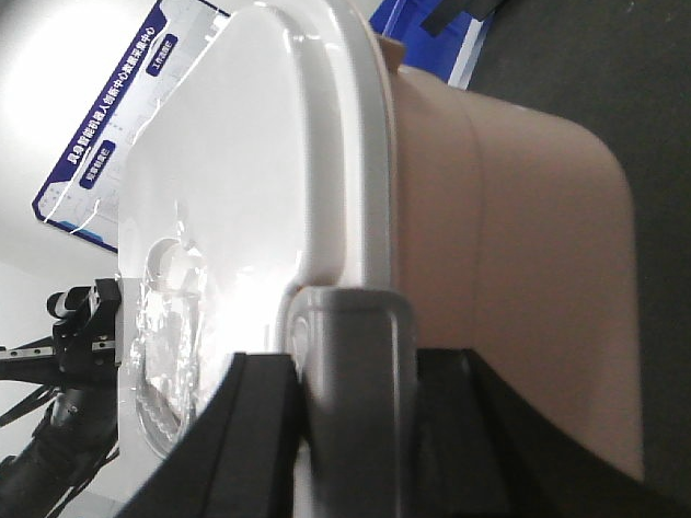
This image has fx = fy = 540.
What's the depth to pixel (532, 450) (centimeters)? Roughly 7.6 centimeters.
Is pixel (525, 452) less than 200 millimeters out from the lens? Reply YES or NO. YES
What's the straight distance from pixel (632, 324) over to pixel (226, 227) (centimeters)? It comes to 11.6 centimeters.
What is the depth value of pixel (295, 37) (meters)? Roughly 0.127 meters from the viewpoint.
